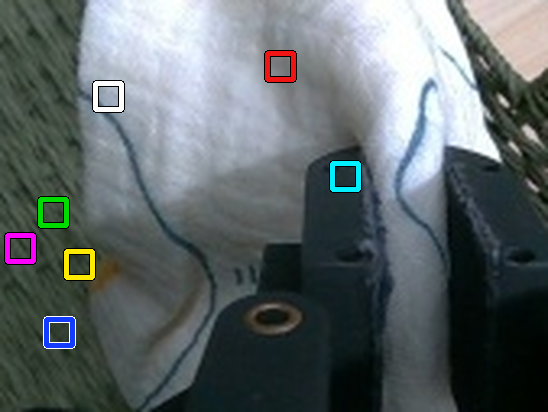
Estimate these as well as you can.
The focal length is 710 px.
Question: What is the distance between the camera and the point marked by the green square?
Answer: 9.1 inches.

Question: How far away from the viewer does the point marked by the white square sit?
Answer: Its depth is about 4.6 inches.

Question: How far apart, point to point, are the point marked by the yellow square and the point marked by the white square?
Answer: It comes to 4.8 inches.

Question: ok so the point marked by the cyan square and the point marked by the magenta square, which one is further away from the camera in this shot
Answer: That's the point marked by the magenta square.

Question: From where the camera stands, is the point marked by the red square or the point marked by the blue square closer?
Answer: Pretty sure it's the point marked by the red square.

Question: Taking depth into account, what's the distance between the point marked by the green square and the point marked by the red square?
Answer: 5.6 inches or so.

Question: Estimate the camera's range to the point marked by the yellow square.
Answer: 8.9 inches from the camera.

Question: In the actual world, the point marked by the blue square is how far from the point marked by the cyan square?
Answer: The distance is about 5.9 inches.

